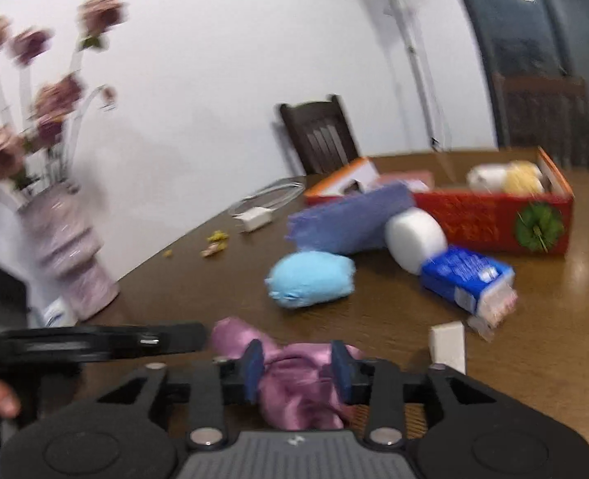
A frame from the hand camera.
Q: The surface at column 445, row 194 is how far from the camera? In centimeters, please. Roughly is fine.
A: 29 cm.
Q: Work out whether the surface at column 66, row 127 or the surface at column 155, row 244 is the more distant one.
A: The surface at column 155, row 244.
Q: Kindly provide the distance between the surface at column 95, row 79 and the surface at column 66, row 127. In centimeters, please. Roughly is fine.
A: 13 cm.
